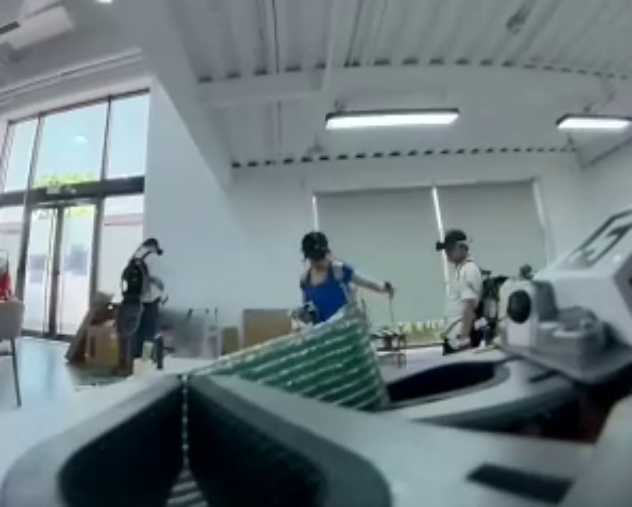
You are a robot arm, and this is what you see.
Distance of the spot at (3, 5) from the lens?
The camera is 7.4 feet from the spot at (3, 5).
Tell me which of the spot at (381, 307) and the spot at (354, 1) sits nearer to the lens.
Closer: the spot at (354, 1)
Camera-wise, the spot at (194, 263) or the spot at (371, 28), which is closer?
the spot at (371, 28)
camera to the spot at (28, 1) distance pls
Around 8.0 feet.
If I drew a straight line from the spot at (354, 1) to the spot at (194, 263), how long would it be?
Around 10.9 feet.
